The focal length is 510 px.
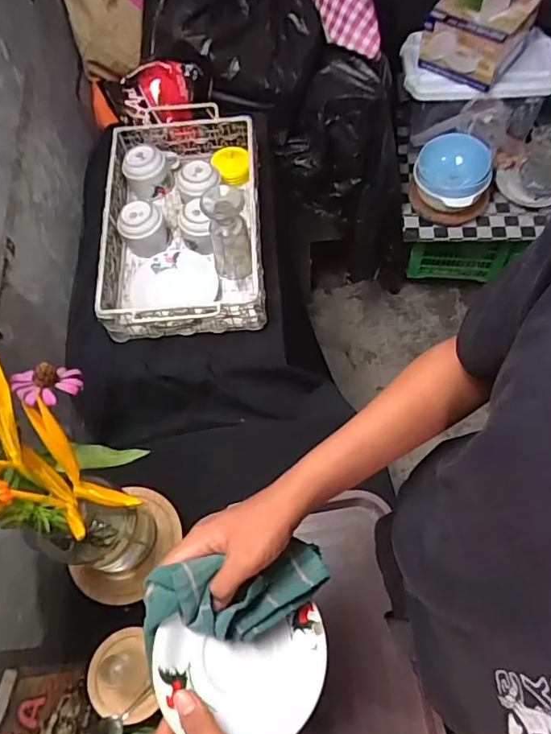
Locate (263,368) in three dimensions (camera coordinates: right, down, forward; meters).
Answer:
(-0.019, 0.003, 0.822)

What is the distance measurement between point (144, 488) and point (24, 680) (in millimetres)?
272

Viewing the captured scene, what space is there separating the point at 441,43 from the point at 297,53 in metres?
0.32

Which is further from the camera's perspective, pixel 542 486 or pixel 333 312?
pixel 333 312

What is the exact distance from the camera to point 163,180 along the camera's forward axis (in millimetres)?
942

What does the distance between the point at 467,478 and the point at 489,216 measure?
1041mm

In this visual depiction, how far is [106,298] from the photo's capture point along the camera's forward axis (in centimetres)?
84.5

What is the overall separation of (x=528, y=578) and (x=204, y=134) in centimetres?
90.0

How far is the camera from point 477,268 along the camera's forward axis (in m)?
1.39

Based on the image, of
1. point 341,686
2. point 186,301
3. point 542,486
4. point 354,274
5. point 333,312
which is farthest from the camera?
point 333,312

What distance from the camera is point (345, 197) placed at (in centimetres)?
119.9

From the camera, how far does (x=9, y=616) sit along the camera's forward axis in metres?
0.58

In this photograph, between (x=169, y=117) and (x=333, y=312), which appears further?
(x=333, y=312)

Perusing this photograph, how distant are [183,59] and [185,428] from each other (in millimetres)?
654

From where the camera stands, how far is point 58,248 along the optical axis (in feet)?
2.85

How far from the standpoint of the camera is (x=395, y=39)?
3.891 ft

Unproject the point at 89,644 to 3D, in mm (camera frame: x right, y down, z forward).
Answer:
(-289, 432, 790)

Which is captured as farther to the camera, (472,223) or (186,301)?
(472,223)

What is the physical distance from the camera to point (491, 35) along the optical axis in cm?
100.1

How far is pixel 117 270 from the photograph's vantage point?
0.88 meters

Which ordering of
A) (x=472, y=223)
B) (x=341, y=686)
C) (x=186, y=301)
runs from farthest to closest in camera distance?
(x=472, y=223) > (x=186, y=301) > (x=341, y=686)

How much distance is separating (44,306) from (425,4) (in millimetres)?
1052

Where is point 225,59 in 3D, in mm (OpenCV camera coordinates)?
(-88, -547, 948)
